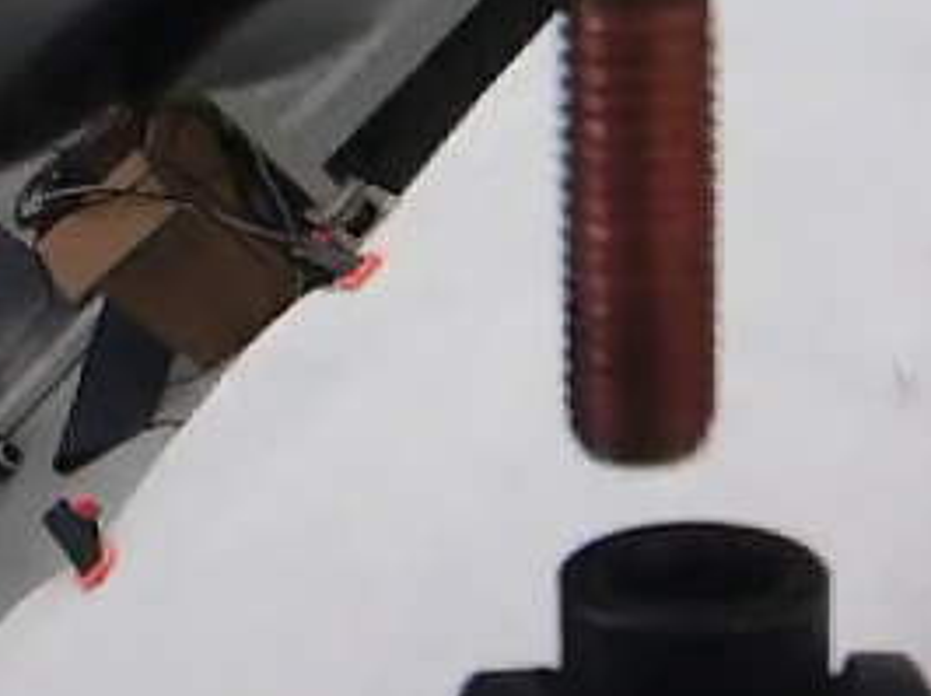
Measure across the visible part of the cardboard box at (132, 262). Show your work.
True span ≈ 25.3 cm
Edges: (69, 296), (242, 204)
Span in pixels = sqrt((242 - 69)^2 + (296 - 204)^2) = 196 px
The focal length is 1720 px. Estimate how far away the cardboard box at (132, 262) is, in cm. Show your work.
Distance = focal length * true span / span in pixels = 1720 * 25.3 / 196 = 222.0 cm
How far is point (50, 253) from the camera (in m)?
2.349
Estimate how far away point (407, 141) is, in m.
2.577
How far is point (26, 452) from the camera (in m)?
2.626
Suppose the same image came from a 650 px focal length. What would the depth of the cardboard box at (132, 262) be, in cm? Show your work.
Distance = focal length * true span / span in pixels = 650 * 25.3 / 196 = 83.9 cm
